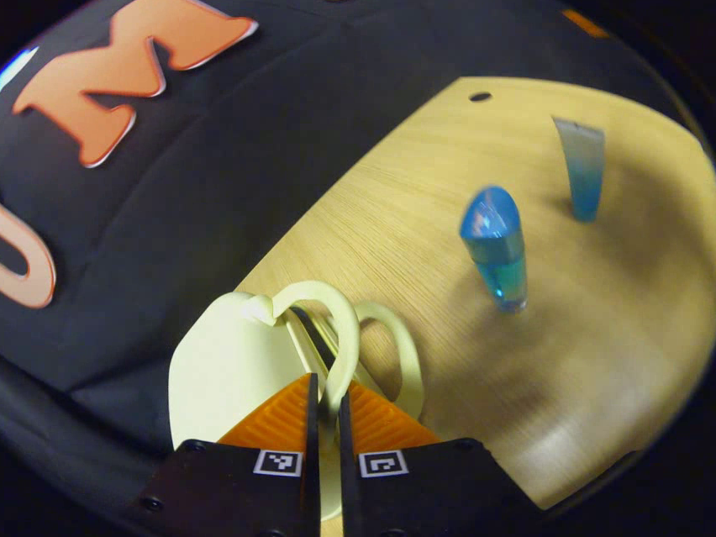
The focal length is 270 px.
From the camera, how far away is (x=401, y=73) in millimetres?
416

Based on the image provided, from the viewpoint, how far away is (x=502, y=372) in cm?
17.3

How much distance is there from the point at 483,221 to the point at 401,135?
0.437 meters

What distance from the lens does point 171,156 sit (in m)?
0.331

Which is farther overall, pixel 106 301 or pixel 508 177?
pixel 106 301

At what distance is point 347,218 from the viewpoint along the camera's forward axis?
0.415 m

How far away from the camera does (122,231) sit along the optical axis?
1.158 feet

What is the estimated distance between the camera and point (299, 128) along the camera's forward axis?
17.11 inches

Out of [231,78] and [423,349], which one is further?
[231,78]

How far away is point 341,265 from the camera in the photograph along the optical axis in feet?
1.192

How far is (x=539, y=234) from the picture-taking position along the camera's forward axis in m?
0.212

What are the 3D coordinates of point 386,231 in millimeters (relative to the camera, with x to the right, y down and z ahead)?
(37, -54, 347)

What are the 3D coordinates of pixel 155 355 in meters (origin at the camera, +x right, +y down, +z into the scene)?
(-0.552, 0.283, 0.557)

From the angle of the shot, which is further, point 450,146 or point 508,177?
point 450,146

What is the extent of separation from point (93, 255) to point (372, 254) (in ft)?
1.746

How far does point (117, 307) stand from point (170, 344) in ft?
0.655

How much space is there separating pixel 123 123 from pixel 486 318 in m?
0.577
